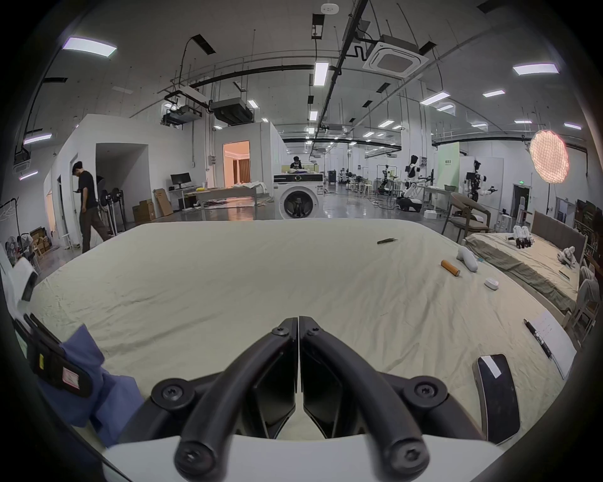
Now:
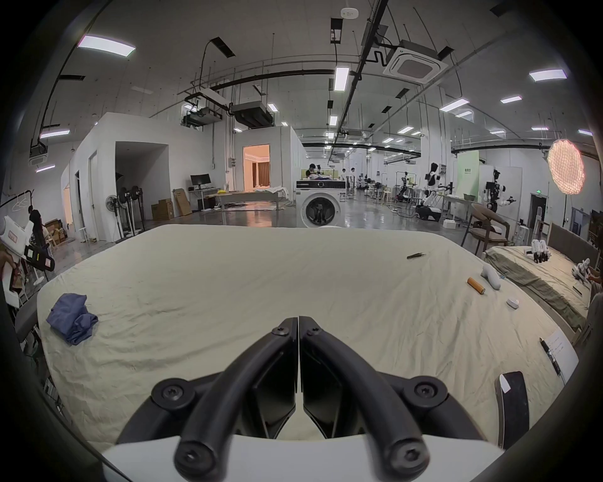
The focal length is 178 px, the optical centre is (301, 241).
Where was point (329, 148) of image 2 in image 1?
[310, 143]
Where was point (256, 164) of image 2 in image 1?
[237, 161]
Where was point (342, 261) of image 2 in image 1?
[310, 248]
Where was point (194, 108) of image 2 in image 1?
[174, 107]
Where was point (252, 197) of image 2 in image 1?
[230, 193]
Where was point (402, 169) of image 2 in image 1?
[383, 162]
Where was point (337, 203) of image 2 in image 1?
[314, 196]
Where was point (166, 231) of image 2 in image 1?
[148, 229]
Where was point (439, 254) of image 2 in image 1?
[412, 239]
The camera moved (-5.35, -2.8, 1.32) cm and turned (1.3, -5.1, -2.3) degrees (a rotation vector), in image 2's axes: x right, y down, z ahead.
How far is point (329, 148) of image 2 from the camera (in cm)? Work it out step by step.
In image 1: (310, 143)
Lens distortion: too large to triangulate
Depth ≈ 703.2 cm
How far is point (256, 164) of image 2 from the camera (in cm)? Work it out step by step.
In image 1: (237, 161)
Lens distortion: too large to triangulate
Depth ≈ 680.4 cm
